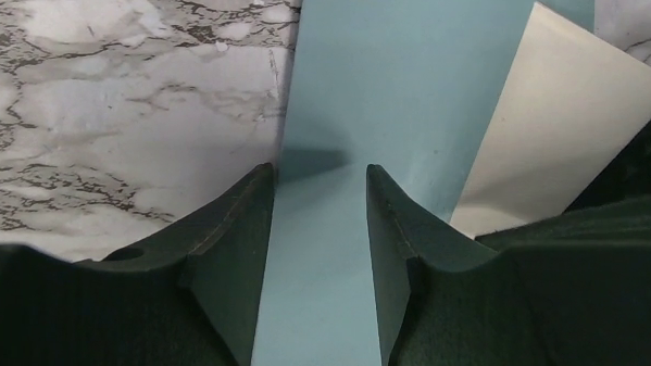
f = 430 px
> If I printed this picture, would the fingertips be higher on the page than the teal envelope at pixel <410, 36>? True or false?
false
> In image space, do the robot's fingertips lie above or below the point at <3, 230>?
above
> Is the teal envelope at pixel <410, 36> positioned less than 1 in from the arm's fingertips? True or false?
false
